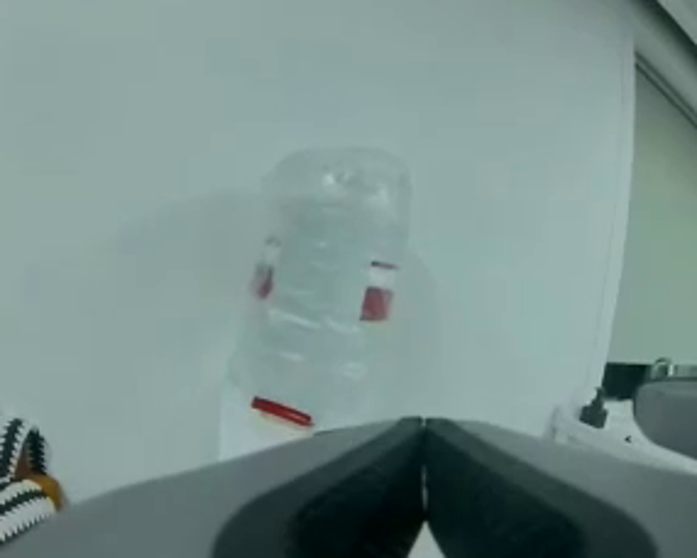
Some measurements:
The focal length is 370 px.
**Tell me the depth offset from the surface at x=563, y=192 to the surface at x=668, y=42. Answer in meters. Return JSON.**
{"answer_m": 0.201}

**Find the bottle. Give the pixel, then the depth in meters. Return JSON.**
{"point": [326, 275], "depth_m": 0.579}

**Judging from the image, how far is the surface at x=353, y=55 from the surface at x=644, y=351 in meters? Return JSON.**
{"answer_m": 1.894}

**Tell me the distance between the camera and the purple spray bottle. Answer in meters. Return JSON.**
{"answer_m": null}

